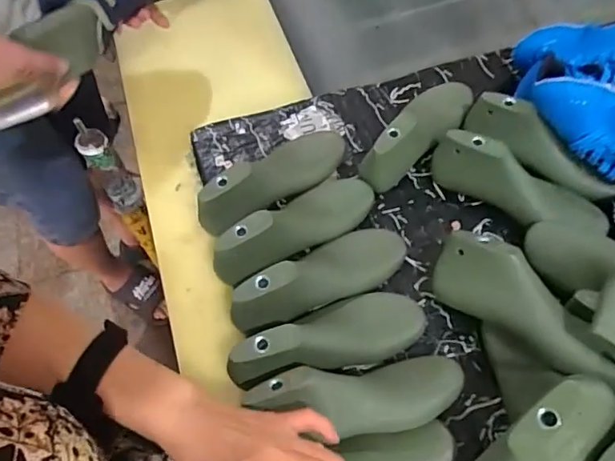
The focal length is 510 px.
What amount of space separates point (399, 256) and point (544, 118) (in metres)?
0.236

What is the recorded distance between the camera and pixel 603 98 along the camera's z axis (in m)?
0.583

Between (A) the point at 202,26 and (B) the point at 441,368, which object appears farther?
(A) the point at 202,26

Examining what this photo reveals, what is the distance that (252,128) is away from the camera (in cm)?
72.5

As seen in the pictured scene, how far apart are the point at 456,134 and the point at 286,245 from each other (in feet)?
0.791

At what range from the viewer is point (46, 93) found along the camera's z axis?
593 millimetres

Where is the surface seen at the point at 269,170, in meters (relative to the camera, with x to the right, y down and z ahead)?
(-0.049, -0.078, 0.657)

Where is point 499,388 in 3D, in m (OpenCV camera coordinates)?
(0.197, 0.163, 0.536)

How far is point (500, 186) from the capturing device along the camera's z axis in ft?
2.022

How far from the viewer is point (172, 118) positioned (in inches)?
33.67

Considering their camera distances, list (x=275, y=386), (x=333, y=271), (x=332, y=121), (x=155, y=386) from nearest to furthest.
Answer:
1. (x=155, y=386)
2. (x=275, y=386)
3. (x=333, y=271)
4. (x=332, y=121)

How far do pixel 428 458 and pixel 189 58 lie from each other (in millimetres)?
663

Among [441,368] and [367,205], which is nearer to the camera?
[441,368]

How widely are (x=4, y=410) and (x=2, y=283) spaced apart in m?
0.168

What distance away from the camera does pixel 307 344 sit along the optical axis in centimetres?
49.3

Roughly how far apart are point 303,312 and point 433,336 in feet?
0.478

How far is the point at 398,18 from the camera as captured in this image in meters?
0.950

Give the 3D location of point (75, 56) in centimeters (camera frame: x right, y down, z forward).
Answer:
(-29.8, -22.4, 65.1)

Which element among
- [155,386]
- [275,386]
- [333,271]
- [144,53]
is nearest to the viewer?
[155,386]

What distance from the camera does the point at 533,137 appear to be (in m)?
0.648

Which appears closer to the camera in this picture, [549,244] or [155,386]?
[155,386]

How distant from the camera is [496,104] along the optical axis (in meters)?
0.645

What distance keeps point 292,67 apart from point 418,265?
1.347 ft
